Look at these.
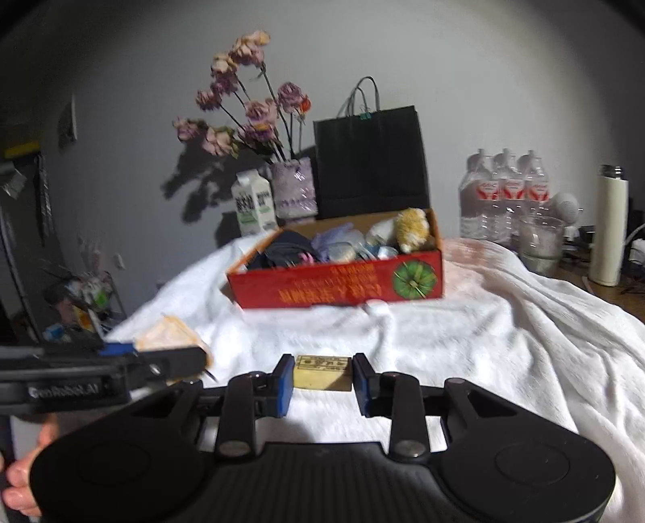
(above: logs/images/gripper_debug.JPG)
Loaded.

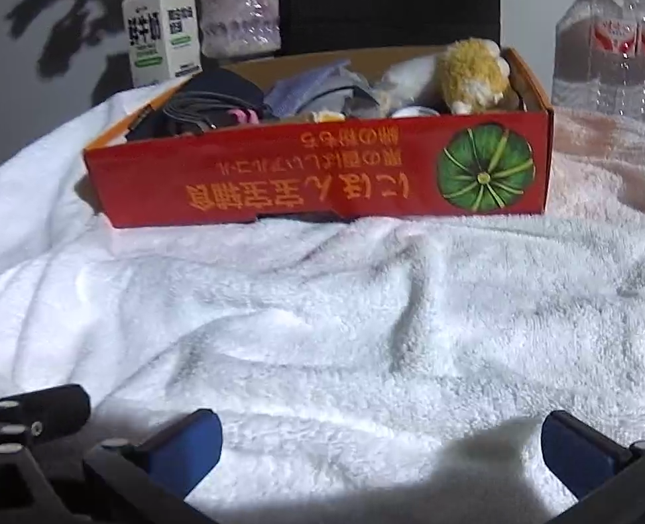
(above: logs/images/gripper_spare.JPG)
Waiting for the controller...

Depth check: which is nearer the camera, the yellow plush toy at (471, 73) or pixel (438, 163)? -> pixel (438, 163)
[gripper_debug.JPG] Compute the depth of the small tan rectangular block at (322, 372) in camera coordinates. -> approximately 128mm
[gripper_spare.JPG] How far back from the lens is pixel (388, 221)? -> approximately 308mm
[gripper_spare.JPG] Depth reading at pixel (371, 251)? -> approximately 281mm
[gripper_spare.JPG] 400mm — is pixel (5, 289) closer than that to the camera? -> yes
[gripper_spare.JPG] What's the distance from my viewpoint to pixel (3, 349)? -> approximately 237mm
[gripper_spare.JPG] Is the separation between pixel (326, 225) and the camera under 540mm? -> yes
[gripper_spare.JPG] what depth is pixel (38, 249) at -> approximately 362mm
